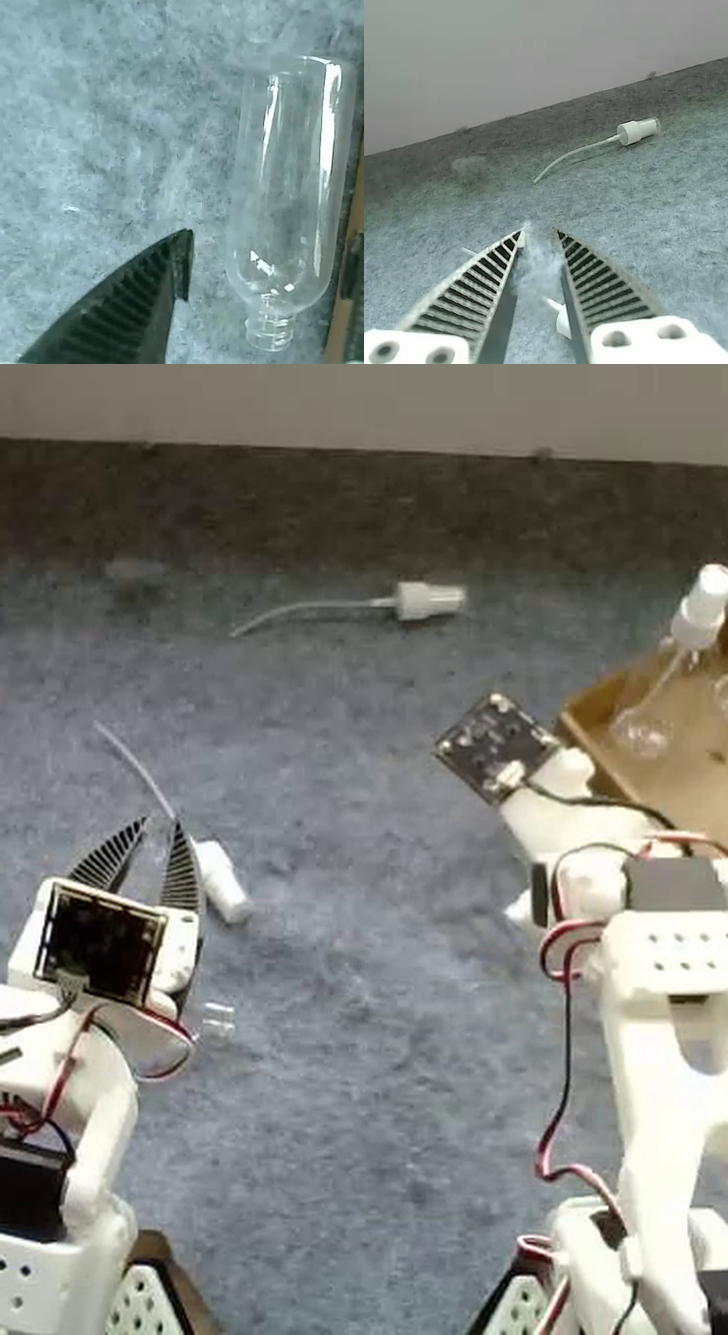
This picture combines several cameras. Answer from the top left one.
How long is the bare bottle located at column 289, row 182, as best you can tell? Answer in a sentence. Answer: The true length of the bare bottle located at column 289, row 182, not its pixel size, is 13.0 cm.
